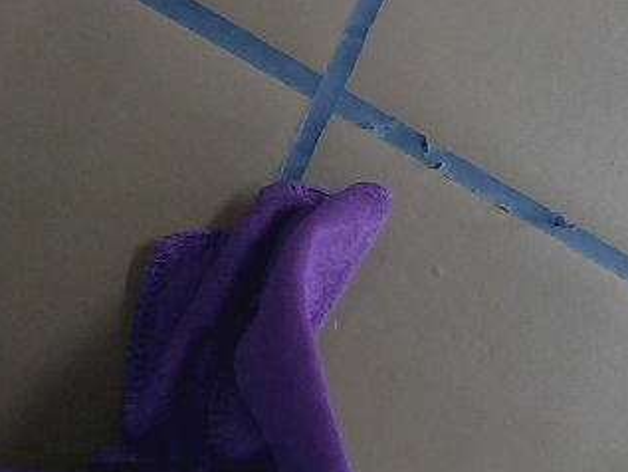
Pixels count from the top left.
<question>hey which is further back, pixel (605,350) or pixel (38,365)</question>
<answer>pixel (605,350)</answer>
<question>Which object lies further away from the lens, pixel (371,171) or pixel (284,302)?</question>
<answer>pixel (371,171)</answer>
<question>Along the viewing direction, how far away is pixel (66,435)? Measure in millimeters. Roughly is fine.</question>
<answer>about 326 mm</answer>
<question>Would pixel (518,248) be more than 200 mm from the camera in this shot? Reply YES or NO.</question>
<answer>YES</answer>
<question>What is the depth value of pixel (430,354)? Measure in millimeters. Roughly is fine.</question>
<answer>about 391 mm</answer>
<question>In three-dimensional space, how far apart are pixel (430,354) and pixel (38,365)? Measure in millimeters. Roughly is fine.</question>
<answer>about 160 mm</answer>
